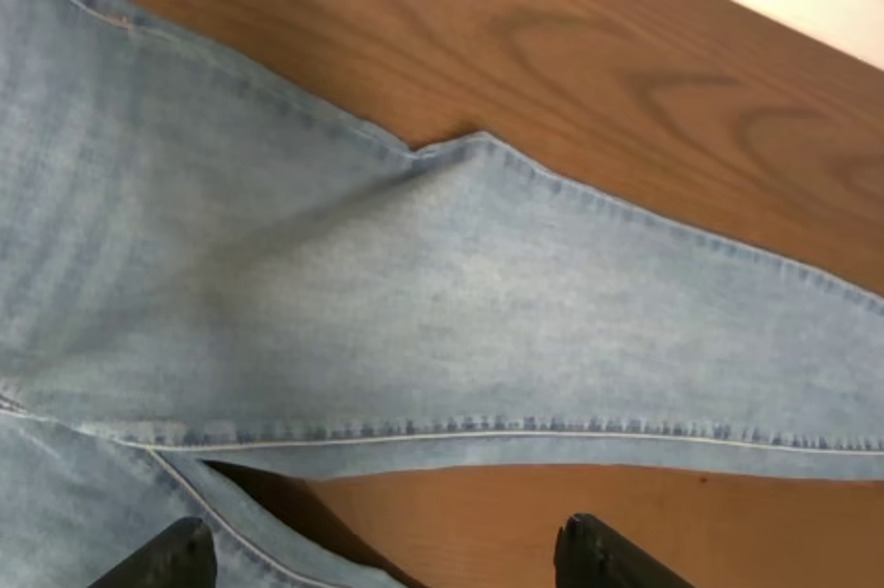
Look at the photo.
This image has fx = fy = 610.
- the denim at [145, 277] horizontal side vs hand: Left.
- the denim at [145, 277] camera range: 31.8 cm.
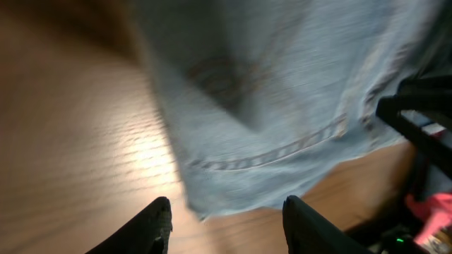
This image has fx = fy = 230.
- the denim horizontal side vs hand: Right.
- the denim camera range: 17.9 cm.
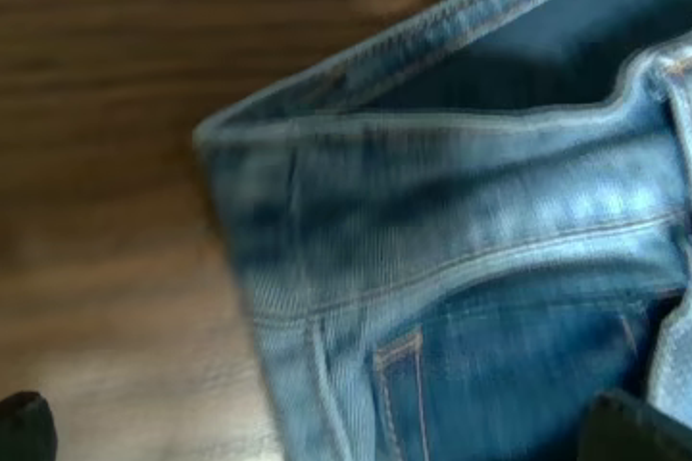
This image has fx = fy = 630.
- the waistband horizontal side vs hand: Right.
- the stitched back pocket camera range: 14.1 cm.
